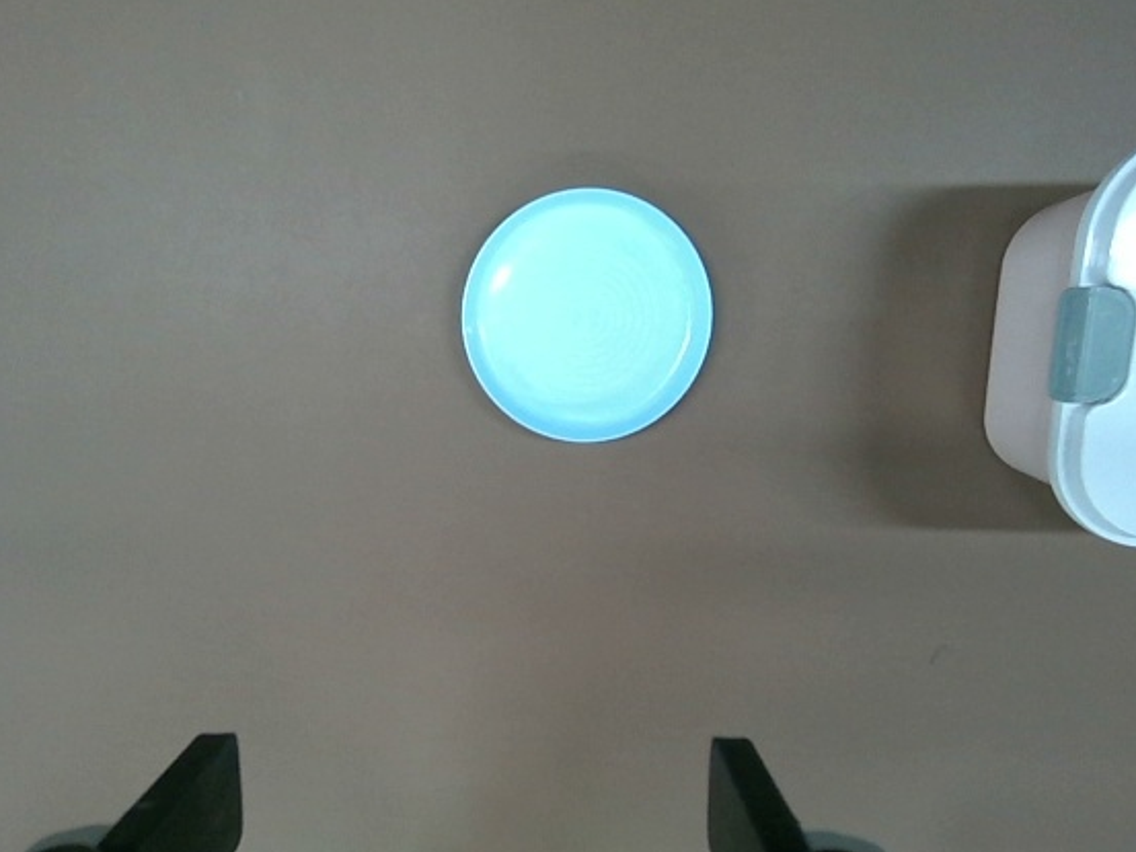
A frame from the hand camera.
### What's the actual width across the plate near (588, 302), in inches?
Best guess: 7 inches.

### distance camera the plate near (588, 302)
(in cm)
I'd say 60 centimeters.

